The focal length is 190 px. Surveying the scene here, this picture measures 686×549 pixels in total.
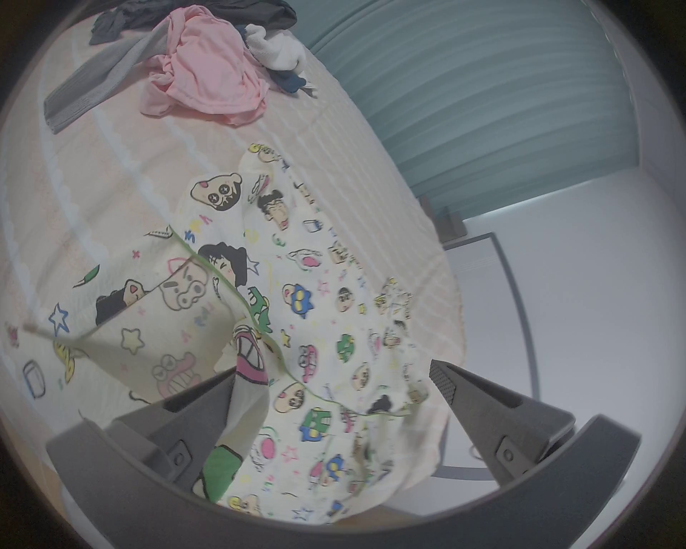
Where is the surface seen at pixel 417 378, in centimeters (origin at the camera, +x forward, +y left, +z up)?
(36.3, -16.9, -23.3)

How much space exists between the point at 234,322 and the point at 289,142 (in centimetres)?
33.6

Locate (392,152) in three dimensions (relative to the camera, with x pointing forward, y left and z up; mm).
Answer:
(1186, -367, 902)

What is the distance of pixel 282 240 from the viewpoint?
0.798ft

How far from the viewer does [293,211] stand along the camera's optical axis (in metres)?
0.266

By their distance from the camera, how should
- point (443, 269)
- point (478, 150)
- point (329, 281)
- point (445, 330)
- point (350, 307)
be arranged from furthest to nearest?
point (478, 150) → point (443, 269) → point (445, 330) → point (350, 307) → point (329, 281)

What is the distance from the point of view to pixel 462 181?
1230mm

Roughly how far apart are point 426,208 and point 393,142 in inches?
23.31

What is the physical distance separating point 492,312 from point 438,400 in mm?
633

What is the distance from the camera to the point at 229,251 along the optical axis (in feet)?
0.540

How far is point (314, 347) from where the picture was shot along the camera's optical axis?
0.792 ft

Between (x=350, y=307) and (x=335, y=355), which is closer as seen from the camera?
(x=335, y=355)

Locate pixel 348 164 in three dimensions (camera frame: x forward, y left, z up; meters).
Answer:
(0.483, -0.019, 0.314)

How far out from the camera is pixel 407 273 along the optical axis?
1.961 ft

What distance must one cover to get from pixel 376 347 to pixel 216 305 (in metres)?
0.289

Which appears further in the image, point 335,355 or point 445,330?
point 445,330

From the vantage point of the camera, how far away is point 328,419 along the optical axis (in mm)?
219

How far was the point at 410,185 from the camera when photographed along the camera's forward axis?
1.380 metres

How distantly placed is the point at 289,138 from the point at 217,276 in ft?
1.012

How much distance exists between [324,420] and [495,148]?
171.3cm

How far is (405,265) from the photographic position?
0.610m

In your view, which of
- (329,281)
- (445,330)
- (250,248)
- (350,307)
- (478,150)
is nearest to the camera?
(250,248)

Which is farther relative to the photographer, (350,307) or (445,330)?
(445,330)
